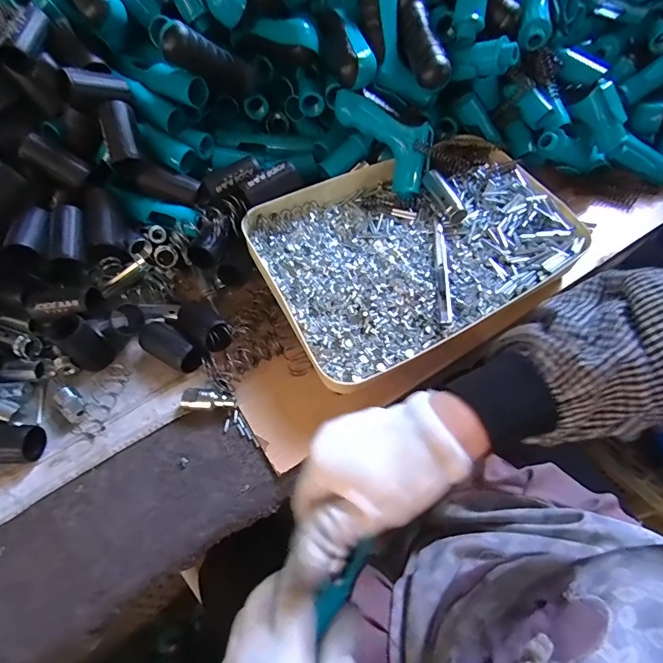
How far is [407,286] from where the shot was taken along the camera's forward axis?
399 millimetres

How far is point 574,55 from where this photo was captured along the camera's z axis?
0.524 m

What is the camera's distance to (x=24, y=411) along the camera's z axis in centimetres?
41.9

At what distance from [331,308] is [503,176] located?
0.282 meters

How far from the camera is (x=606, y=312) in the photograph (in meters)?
0.272

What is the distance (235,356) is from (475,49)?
411 millimetres

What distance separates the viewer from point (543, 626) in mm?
252

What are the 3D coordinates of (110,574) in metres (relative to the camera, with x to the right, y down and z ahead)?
(-0.176, 0.194, 0.335)

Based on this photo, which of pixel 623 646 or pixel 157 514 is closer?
pixel 623 646

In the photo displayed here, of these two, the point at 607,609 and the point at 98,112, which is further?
the point at 98,112

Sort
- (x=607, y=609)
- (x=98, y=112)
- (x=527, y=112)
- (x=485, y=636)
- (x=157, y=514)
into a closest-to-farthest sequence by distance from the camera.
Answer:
(x=607, y=609)
(x=485, y=636)
(x=157, y=514)
(x=98, y=112)
(x=527, y=112)

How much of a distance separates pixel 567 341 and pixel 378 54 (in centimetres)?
37.6

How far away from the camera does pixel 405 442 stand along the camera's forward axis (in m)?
0.244

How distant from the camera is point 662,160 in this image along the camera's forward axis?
519 millimetres

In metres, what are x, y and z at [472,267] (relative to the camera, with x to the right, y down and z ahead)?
(0.143, -0.065, 0.425)

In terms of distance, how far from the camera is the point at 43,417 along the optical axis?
0.421m

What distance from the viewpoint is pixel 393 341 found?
0.381 meters

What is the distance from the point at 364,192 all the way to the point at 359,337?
21.9cm

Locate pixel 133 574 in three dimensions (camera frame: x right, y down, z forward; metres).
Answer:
(-0.156, 0.192, 0.331)

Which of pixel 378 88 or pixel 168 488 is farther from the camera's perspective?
pixel 378 88

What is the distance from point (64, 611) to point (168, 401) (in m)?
0.180

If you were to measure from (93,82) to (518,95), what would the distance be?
471 millimetres

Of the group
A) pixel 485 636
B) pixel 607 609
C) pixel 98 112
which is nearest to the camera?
pixel 607 609
